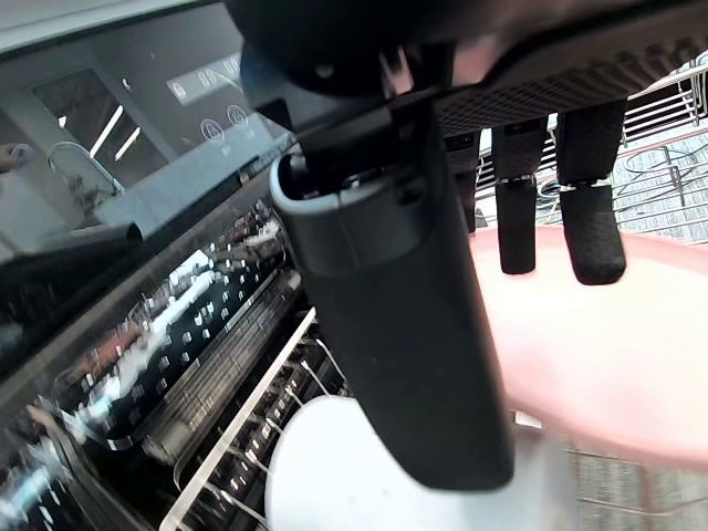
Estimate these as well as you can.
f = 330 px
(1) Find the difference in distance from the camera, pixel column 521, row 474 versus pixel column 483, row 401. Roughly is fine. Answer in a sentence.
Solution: The gap is 95 millimetres.
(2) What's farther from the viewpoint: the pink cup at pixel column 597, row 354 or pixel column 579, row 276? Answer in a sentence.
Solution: My answer is the pink cup at pixel column 597, row 354.
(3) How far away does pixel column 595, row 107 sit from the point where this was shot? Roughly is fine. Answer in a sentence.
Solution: It's about 87 millimetres away.
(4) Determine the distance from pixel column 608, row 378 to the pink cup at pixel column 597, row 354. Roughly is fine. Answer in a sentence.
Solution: I'd say 17 millimetres.
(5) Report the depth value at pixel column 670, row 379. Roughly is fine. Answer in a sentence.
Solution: It's roughly 157 millimetres from the lens.
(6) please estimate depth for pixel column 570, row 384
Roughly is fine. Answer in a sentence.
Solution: The camera is 163 millimetres from pixel column 570, row 384.
